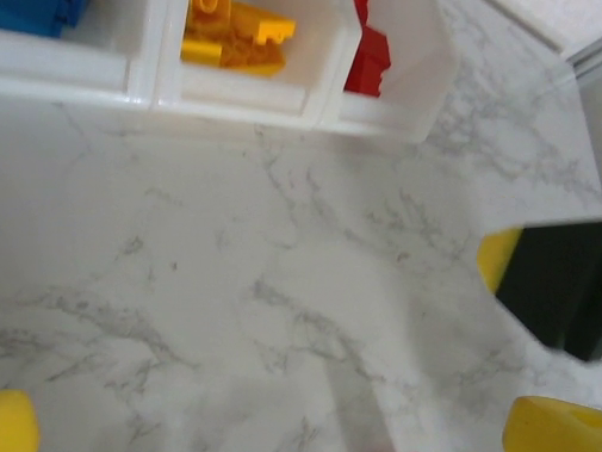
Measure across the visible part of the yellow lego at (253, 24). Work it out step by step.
Real size ≈ 4.2 cm
Opposite edges: (231, 17), (291, 37)
Size in the image = √((291 - 231)² + (37 - 17)²) = 63 px
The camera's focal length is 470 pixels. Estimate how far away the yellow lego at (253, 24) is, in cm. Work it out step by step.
Distance from the camera = focal length · real size / size in the image = 470 · 4.2 / 63 = 31.3 cm
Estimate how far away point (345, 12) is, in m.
0.30
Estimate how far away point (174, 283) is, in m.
0.28
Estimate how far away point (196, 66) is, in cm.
26.6
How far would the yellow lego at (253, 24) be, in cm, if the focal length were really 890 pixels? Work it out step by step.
Distance from the camera = focal length · real size / size in the image = 890 · 4.2 / 63 = 59.3 cm
